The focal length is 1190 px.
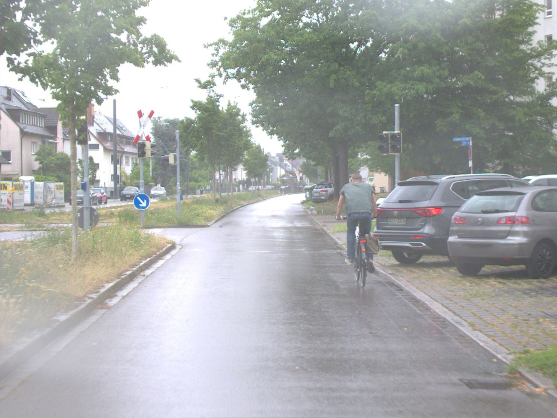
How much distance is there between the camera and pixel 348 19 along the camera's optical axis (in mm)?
62633

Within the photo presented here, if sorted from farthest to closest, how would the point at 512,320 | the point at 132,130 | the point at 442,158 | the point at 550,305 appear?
the point at 442,158 > the point at 132,130 > the point at 550,305 > the point at 512,320

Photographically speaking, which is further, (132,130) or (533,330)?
(132,130)

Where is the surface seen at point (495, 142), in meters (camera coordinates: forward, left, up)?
(57.17, -10.37, 3.16)

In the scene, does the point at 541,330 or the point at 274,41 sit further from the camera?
the point at 274,41

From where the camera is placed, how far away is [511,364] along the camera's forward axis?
34.7ft

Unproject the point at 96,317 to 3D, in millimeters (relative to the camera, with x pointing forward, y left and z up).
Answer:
(13632, 2078, -1229)

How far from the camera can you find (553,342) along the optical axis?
11658mm

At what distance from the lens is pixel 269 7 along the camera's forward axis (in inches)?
2484

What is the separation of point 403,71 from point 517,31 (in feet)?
22.2

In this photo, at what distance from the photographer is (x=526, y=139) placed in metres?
59.3

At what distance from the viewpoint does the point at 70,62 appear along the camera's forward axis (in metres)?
19.0

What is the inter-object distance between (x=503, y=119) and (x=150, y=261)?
38.9 metres

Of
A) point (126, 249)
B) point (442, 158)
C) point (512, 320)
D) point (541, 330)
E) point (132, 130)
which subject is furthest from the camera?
point (442, 158)

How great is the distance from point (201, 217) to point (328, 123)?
69.0ft

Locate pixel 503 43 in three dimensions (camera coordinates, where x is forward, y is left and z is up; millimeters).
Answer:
(59508, -11206, 8184)

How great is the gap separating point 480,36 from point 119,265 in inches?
1627

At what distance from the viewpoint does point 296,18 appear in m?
58.3

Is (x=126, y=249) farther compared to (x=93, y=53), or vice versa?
(x=126, y=249)

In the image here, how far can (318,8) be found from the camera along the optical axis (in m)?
67.0

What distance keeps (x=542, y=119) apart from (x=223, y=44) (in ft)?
55.7

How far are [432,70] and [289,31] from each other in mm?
9347

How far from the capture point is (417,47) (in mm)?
55892
